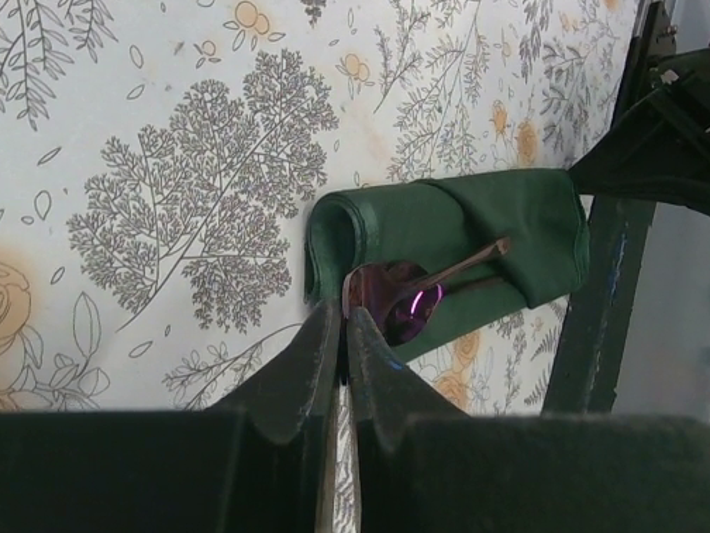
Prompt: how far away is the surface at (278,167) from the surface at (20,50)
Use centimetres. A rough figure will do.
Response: about 10 cm

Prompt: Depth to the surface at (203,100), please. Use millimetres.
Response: about 203 mm

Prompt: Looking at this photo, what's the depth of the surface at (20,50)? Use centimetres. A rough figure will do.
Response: about 16 cm

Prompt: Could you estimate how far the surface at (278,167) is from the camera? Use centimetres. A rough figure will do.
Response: about 23 cm

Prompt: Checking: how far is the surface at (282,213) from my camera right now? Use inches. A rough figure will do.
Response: about 9 in

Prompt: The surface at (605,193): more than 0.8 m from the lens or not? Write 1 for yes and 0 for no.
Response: 0

